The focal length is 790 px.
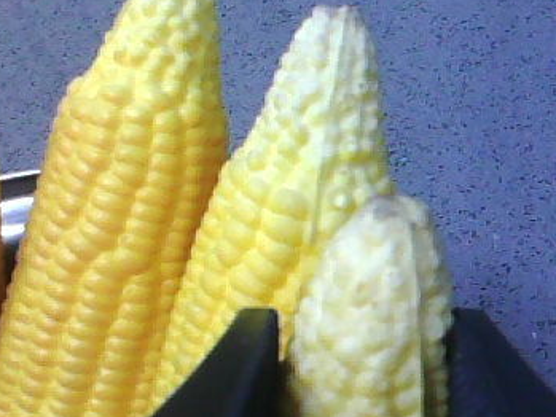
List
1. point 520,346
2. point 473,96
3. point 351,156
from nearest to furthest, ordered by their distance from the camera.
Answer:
point 351,156
point 520,346
point 473,96

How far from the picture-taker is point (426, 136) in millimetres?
394

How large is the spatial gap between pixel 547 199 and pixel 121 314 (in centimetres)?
22.9

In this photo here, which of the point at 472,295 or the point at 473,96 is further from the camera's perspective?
the point at 473,96

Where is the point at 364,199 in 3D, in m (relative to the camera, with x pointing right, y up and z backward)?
(0.016, 0.002, -0.146)

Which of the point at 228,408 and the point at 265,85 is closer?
the point at 228,408

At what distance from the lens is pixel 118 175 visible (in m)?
0.181

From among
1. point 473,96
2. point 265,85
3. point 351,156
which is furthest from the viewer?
point 265,85

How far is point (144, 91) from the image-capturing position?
0.180 meters

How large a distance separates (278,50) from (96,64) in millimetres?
297

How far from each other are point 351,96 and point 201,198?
0.047 m

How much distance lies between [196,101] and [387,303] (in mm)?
96

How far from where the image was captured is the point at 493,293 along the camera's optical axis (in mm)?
324

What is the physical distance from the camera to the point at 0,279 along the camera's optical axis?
0.638 feet

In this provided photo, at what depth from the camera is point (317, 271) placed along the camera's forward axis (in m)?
0.106

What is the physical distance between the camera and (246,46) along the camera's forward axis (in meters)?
0.487

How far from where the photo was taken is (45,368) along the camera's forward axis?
19.1 centimetres

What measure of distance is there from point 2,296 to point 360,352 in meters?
0.123

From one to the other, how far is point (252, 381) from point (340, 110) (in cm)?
7.3

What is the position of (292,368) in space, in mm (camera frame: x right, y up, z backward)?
(2, -22, -110)

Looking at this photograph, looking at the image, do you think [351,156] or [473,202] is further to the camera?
[473,202]

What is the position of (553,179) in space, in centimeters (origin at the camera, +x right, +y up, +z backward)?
(12.7, 1.3, -35.5)

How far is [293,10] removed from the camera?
50.0 cm
